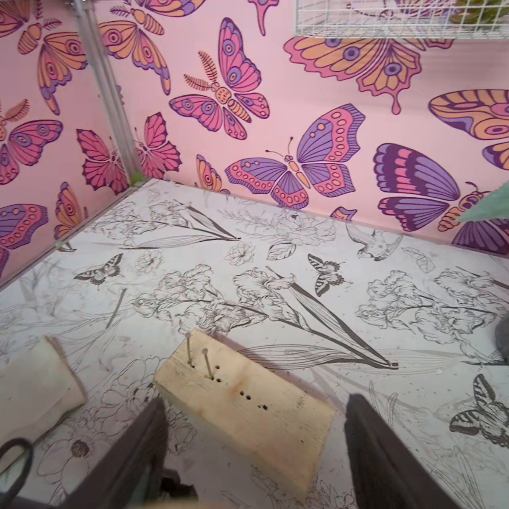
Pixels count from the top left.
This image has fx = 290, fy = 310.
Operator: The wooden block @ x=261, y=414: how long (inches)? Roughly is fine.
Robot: 8 inches
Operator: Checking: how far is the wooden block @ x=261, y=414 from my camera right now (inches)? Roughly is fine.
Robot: 12 inches
